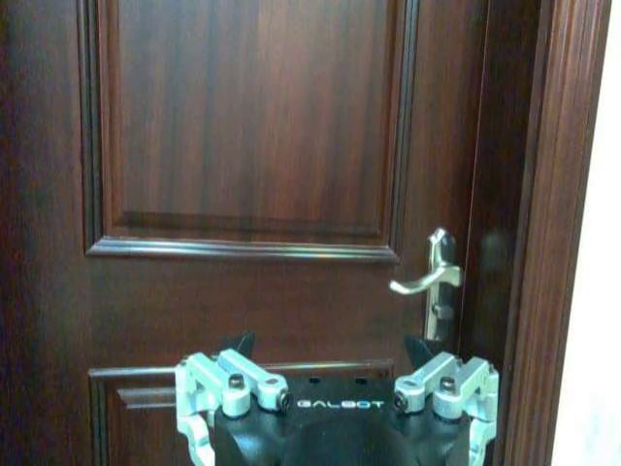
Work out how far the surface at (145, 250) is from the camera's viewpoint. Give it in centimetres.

About 42.7 centimetres.

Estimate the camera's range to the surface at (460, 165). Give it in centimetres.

I'd say 49.3 centimetres.

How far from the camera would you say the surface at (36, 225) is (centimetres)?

Close to 39.8 centimetres.

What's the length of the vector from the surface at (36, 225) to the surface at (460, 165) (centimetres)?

It's about 58.7 centimetres.

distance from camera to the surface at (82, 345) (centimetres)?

It's about 42.6 centimetres away.

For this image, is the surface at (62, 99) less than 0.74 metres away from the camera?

Yep

